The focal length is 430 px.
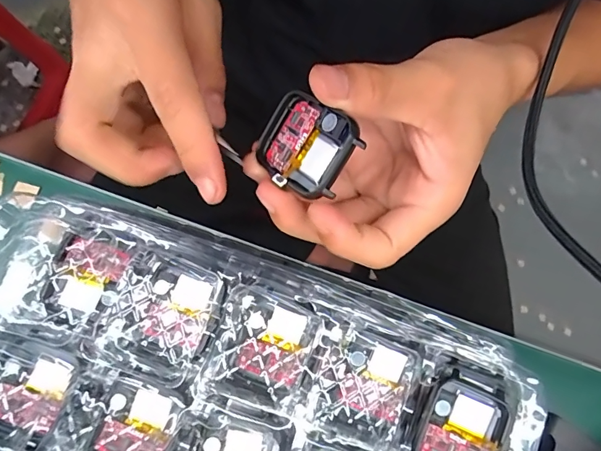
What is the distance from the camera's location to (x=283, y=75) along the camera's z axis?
388mm

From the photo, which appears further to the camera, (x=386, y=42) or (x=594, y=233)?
(x=594, y=233)

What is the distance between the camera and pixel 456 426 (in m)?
0.197

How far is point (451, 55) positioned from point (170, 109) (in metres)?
0.123

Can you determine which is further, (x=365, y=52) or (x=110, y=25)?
(x=365, y=52)

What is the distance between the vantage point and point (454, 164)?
0.199 m

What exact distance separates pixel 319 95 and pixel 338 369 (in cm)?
12.3

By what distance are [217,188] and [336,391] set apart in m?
0.108

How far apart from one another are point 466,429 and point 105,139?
20.3 centimetres

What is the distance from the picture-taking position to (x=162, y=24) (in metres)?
0.178

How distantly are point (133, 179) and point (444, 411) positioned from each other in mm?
172

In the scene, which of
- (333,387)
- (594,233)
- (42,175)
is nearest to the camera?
(333,387)

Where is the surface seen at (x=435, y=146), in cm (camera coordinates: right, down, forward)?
(6.1, -3.6, 19.6)

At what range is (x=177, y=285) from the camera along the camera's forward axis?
218 millimetres

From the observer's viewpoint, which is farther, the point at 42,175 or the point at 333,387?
the point at 42,175

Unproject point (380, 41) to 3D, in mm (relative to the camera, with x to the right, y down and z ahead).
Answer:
(72, -166, 389)

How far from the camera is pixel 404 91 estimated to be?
0.580ft

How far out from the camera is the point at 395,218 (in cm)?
19.4

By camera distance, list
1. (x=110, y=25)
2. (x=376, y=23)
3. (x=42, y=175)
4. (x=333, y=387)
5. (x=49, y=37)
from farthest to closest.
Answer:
(x=49, y=37) > (x=376, y=23) > (x=42, y=175) > (x=333, y=387) > (x=110, y=25)

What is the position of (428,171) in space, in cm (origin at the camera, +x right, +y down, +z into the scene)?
(5.9, -2.5, 19.8)

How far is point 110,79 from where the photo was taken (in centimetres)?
18.1

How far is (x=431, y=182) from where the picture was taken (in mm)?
196
